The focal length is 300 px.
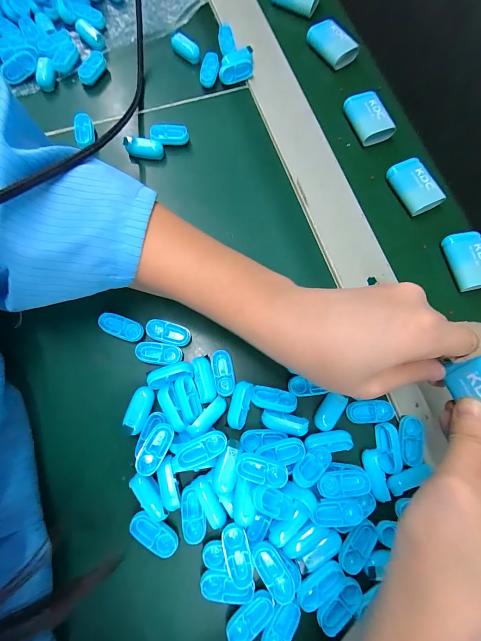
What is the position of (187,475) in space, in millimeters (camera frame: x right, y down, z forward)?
(-37, 109, 210)

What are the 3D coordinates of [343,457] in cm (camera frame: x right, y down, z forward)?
(7.5, 9.9, 21.6)

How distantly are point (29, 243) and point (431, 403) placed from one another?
0.287 m

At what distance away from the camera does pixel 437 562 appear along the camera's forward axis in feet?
0.438

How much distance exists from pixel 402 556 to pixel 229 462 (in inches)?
4.04

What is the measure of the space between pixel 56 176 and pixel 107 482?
0.658ft

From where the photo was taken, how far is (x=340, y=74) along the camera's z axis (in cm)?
31.7

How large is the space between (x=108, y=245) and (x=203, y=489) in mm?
168

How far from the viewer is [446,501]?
0.143 m

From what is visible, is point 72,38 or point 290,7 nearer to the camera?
point 72,38

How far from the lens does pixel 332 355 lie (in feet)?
0.514

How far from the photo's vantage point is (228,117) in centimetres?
28.9

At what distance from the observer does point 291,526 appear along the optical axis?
19.6 centimetres

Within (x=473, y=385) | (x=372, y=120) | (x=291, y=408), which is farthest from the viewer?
(x=372, y=120)

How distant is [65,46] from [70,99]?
0.045 m

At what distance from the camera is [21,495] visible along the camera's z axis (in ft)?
0.618

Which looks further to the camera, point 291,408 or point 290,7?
point 290,7

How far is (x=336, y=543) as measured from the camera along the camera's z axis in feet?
0.651

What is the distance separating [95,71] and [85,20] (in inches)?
2.56

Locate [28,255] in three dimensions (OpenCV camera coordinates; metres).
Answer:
(-0.113, -0.035, 0.160)

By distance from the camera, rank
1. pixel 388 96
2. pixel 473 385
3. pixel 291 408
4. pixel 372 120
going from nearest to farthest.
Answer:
pixel 473 385 < pixel 291 408 < pixel 372 120 < pixel 388 96

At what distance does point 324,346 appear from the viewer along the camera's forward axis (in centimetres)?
15.7

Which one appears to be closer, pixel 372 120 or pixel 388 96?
pixel 372 120
